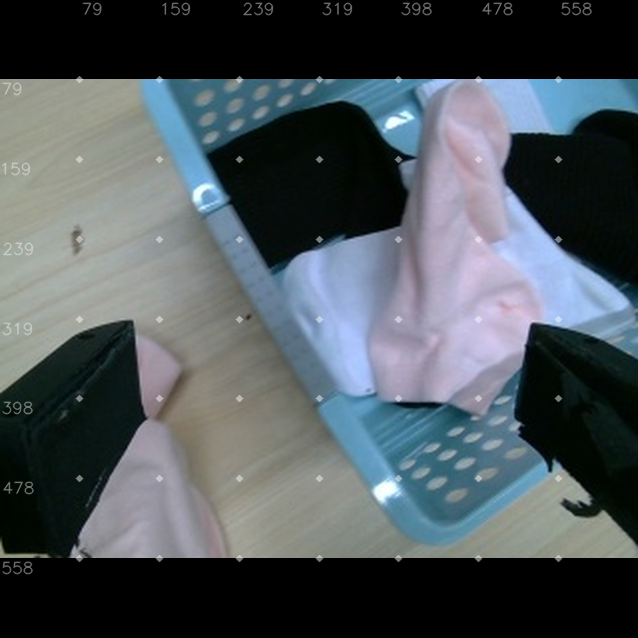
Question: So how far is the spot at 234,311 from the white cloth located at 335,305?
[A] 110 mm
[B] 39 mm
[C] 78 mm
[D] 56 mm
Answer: [D]

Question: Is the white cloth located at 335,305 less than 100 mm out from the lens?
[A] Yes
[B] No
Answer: [B]

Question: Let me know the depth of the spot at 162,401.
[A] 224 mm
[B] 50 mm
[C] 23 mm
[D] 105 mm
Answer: [A]

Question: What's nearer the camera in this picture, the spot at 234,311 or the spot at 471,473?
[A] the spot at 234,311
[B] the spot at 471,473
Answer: [B]

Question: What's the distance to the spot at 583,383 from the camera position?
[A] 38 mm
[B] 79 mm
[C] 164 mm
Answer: [B]

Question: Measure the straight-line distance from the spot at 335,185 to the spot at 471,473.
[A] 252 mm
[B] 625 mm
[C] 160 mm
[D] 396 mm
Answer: [C]

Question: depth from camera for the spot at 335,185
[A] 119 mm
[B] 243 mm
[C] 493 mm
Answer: [B]

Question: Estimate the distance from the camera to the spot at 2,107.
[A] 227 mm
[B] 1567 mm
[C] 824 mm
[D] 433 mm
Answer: [A]

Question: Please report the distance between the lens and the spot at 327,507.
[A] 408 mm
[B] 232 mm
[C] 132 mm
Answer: [B]

